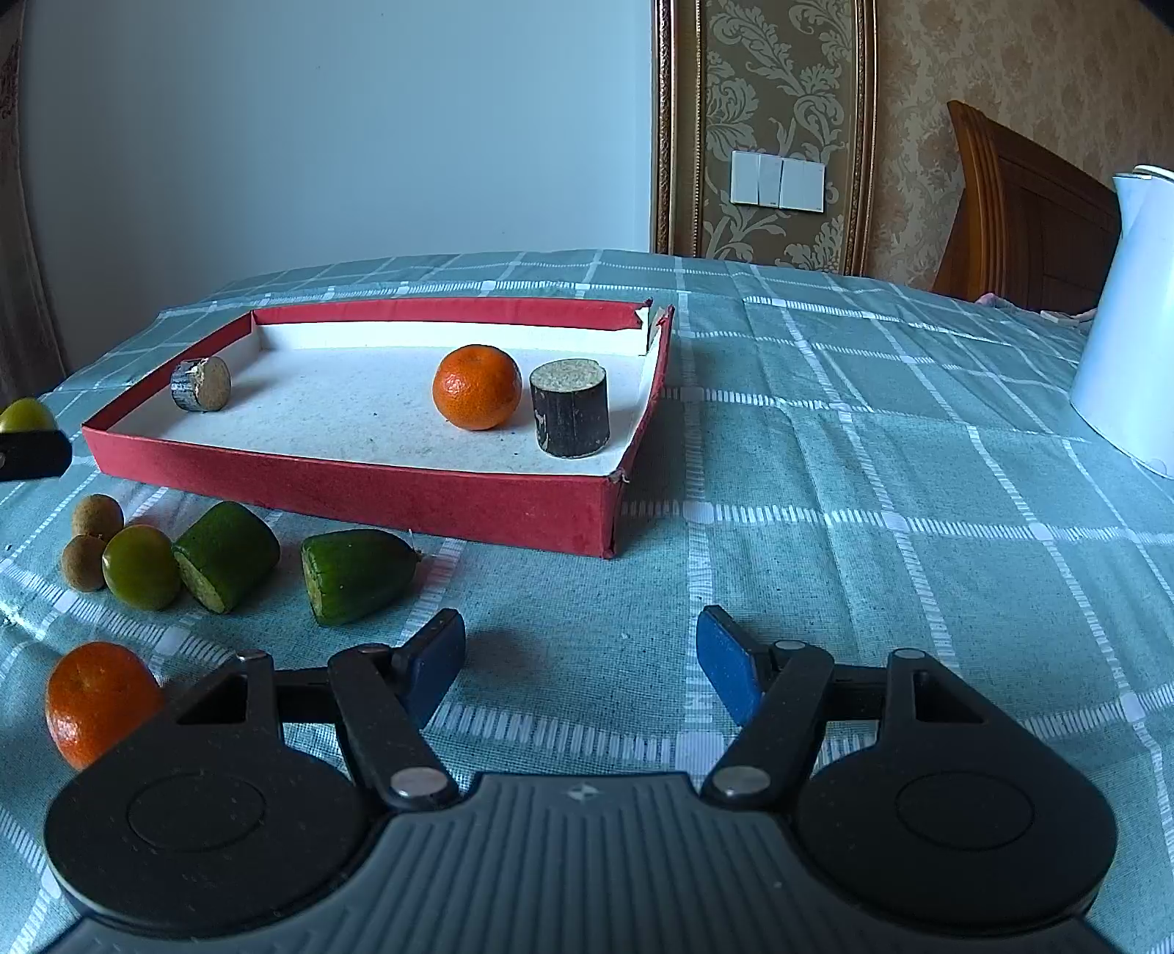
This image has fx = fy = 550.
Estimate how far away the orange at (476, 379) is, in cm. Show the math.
Real size ≈ 4.2 cm
Opposite edges: (476, 344), (476, 430)
Size in pixels = 430 - 344 = 86 px
Depth = focal length · real size / size in pixels = 550 · 4.2 / 86 = 26.9 cm
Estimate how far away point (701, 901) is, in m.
0.039
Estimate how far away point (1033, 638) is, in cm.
15.2
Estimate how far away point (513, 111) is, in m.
0.719
